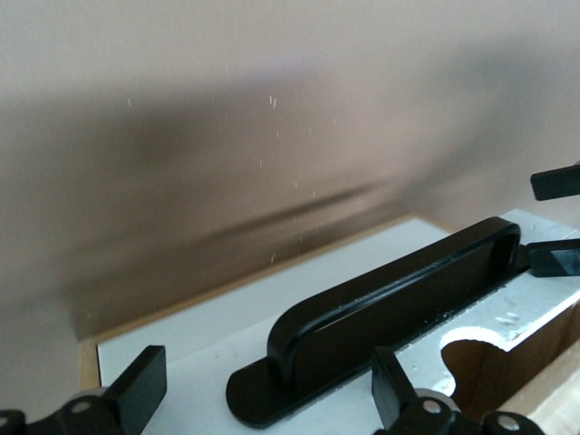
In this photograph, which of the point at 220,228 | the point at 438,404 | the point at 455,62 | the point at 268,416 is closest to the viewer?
the point at 438,404

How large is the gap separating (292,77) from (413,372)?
0.209m

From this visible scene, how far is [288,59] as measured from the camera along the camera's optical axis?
0.251m

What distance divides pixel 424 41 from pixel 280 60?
0.482 feet

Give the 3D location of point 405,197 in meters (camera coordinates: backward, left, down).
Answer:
(-0.381, -0.122, -0.026)

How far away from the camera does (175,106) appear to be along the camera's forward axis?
0.735 ft

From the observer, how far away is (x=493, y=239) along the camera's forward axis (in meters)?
0.219

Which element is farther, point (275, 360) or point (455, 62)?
point (455, 62)

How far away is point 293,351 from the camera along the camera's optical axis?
162 mm

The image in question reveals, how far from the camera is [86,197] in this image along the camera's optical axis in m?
0.216

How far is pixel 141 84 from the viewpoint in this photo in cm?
20.9

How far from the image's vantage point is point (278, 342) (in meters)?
0.164

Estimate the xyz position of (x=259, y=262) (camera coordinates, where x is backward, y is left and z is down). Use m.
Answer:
(-0.311, 0.029, 0.036)

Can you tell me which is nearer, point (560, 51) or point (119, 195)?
point (119, 195)

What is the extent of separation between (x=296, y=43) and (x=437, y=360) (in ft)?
0.731

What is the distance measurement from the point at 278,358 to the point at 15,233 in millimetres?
170

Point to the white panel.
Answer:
(181, 340)

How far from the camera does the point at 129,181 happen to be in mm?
227
